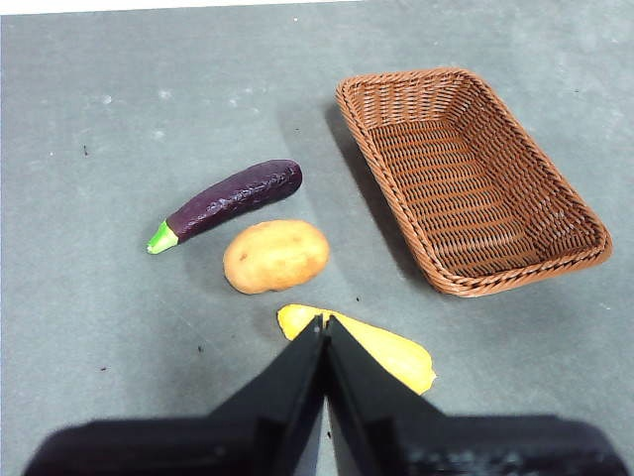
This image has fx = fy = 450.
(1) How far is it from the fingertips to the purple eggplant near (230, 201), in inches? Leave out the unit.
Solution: 12.7
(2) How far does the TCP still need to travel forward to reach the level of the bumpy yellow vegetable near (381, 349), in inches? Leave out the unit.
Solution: 7.3
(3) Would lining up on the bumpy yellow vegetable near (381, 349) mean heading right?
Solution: yes
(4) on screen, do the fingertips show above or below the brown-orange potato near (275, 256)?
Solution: below
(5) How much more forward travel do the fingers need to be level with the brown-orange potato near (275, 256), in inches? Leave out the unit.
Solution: 9.3
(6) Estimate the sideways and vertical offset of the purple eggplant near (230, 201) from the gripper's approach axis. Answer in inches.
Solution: 3.6 left; 1.9 down
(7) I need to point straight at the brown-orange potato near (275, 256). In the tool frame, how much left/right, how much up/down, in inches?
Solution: 1.6 left; 3.0 down
